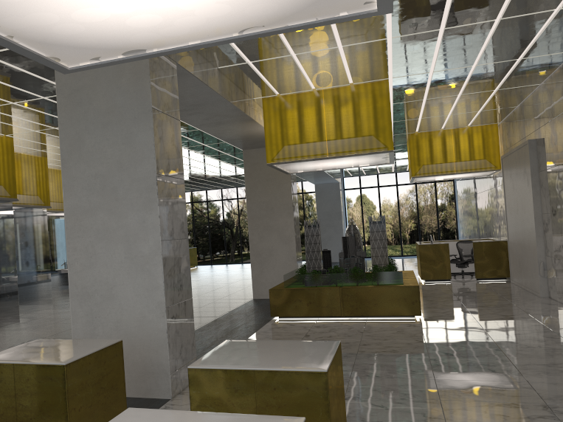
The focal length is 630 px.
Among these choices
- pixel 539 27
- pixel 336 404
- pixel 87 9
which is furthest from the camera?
pixel 539 27

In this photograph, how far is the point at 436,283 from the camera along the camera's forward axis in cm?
2621

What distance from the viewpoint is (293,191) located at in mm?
23268

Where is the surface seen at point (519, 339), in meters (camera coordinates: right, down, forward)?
(4.44, 2.51, 13.82)

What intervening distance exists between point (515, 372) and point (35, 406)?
7.56 meters

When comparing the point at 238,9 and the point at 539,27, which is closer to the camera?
the point at 238,9

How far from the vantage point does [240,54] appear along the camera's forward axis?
12.8 meters

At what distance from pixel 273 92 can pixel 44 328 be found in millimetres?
9022

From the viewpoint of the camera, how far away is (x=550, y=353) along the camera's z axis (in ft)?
40.6

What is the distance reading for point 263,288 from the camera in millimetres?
22999

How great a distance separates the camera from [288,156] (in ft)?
55.7

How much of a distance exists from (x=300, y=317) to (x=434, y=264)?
10.7 meters

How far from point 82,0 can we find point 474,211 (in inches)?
1353

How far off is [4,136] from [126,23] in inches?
595

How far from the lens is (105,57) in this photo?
19.0 feet

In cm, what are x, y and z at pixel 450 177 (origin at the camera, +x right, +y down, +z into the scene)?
(675, -137, 2902)

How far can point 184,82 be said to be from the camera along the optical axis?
39.8 feet

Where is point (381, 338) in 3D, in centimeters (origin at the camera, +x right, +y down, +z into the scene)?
(200, 269, 1420)

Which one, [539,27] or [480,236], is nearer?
[539,27]

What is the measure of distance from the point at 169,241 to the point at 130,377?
2.17 m

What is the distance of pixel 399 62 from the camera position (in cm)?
1499

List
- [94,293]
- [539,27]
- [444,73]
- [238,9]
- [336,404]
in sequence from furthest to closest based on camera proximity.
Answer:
1. [444,73]
2. [539,27]
3. [94,293]
4. [336,404]
5. [238,9]

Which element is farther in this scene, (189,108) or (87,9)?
(189,108)
